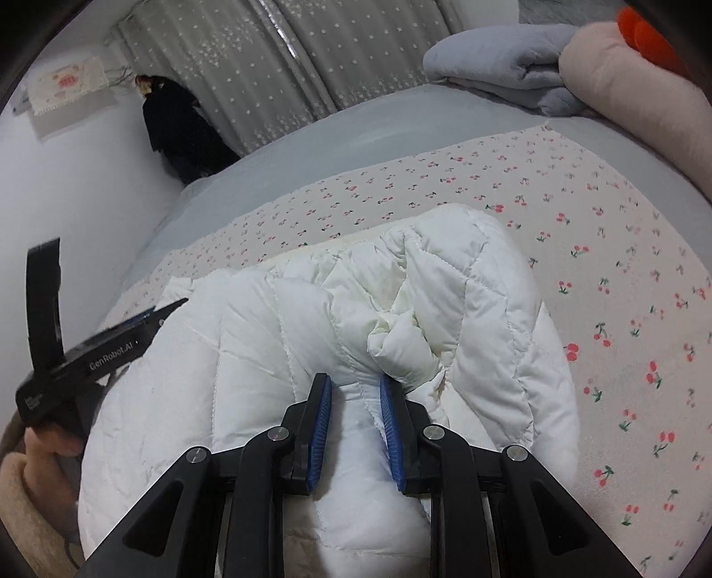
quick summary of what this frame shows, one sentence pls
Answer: A white quilted puffy garment lies on a bed with a cherry-print sheet, with black gripper jaws with blue pads in front and a second black gripper at the left, and grey curtains behind.
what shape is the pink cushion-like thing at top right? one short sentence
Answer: It's long and rounded, like a bolster.
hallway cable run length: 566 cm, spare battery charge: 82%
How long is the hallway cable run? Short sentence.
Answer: The hallway cable run is 566 cm long.
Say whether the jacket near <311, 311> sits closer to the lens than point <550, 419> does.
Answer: no
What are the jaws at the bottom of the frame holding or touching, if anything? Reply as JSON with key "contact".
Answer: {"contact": "white quilted fabric"}
